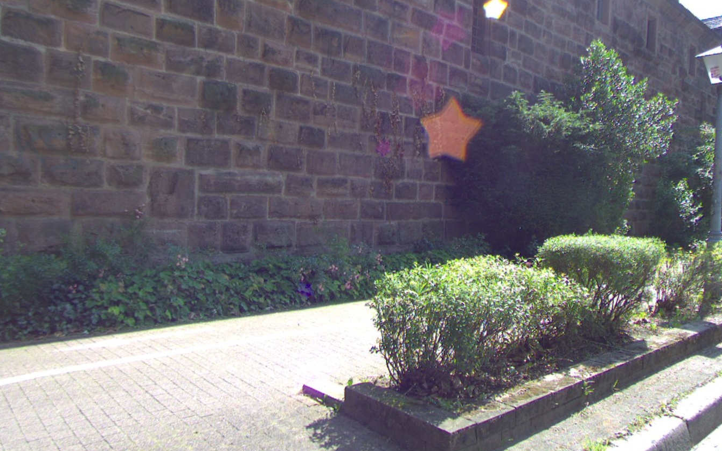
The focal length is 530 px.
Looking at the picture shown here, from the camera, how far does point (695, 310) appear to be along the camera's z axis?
6.34 meters

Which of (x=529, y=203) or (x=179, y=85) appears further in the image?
(x=529, y=203)

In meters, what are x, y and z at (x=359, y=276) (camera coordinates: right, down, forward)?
(-0.03, 0.71, 7.85)

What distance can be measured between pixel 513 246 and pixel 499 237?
1247 millimetres

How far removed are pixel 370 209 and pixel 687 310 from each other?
520 cm

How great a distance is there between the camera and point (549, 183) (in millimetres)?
11278

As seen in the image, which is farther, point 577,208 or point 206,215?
point 577,208

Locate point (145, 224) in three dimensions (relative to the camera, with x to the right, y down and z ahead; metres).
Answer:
(-2.87, -0.01, 7.03)

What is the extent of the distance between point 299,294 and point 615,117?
919 cm

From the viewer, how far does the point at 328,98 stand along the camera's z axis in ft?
29.7

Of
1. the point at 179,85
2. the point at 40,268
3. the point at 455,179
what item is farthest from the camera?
the point at 455,179

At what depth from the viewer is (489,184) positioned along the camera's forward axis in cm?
1090

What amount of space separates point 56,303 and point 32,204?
4.52 feet

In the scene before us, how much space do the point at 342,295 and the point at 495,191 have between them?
192 inches

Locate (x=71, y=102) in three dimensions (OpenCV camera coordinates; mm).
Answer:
(-3495, -1433, 6305)

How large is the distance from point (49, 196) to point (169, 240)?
159 cm

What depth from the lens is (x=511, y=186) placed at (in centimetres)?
1161

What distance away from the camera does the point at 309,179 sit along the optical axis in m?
8.84

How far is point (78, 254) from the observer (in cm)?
637

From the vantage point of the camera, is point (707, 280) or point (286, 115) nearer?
point (707, 280)

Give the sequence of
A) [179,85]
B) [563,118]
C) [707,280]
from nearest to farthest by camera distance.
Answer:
1. [707,280]
2. [179,85]
3. [563,118]

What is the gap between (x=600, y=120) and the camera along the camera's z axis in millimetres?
10974

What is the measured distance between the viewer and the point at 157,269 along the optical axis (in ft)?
20.8
